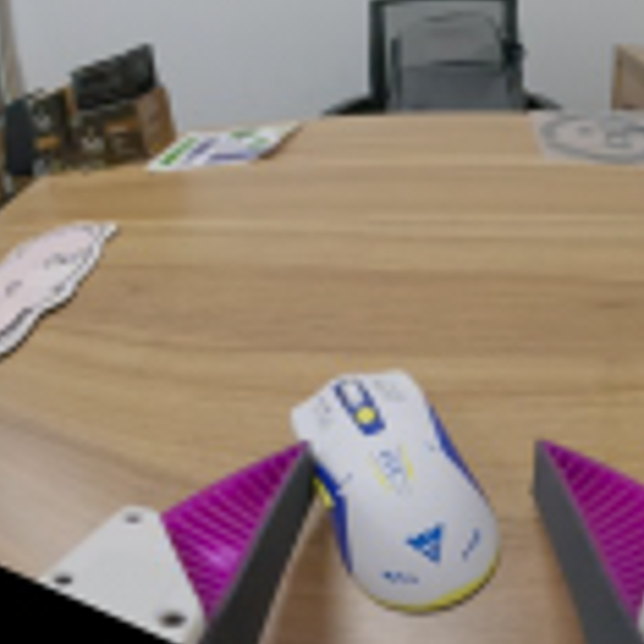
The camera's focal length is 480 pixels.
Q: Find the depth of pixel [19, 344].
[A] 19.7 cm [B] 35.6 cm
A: B
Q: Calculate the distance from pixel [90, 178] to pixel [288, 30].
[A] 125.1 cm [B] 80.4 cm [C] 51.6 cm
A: A
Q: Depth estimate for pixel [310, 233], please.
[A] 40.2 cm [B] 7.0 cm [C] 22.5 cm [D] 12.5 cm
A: A
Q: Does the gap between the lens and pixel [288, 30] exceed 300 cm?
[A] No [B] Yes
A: A
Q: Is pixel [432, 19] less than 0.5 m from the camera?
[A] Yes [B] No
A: B
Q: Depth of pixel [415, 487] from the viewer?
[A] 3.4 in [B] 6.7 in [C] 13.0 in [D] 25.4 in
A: B
